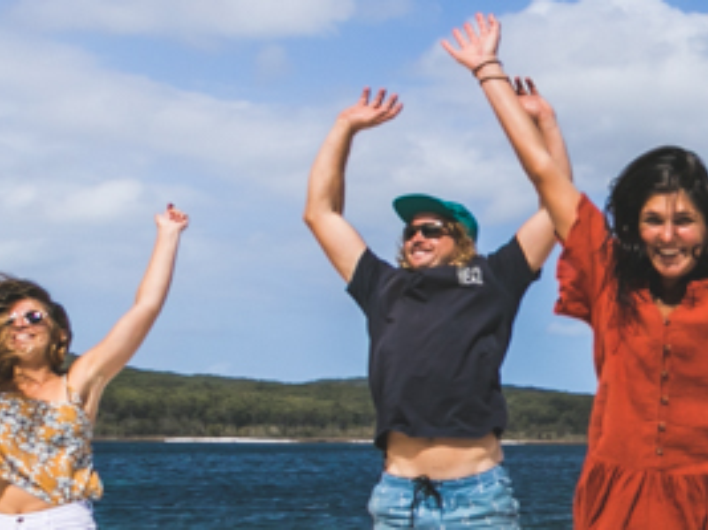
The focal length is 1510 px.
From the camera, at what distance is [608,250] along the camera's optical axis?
137 inches

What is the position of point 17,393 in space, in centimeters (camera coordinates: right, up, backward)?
(-116, -46, -572)

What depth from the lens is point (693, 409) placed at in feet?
11.0

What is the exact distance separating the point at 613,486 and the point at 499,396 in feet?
5.79

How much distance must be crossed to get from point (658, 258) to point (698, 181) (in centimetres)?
20

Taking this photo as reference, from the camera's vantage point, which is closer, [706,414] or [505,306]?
[706,414]

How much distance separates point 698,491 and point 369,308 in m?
2.12

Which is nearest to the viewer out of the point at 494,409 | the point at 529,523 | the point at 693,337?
the point at 693,337

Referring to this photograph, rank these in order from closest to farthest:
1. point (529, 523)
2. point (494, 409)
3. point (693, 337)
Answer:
point (693, 337)
point (494, 409)
point (529, 523)

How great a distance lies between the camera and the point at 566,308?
11.8 ft

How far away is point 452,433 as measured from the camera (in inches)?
195

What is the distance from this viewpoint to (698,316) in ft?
11.0

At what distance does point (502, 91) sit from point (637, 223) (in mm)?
664

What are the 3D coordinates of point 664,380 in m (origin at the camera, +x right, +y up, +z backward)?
(0.70, -0.27, -3.39)

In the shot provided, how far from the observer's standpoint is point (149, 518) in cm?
5600

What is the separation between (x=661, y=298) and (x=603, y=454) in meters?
0.39

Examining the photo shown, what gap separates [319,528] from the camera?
48.6 meters

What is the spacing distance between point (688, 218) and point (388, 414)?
192 centimetres

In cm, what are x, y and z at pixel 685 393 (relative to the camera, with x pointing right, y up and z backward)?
(75, -29, -337)

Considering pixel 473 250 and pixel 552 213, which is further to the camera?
pixel 473 250

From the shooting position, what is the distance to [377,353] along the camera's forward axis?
17.0ft

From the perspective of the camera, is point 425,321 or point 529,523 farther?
point 529,523

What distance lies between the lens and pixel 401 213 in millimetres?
5410
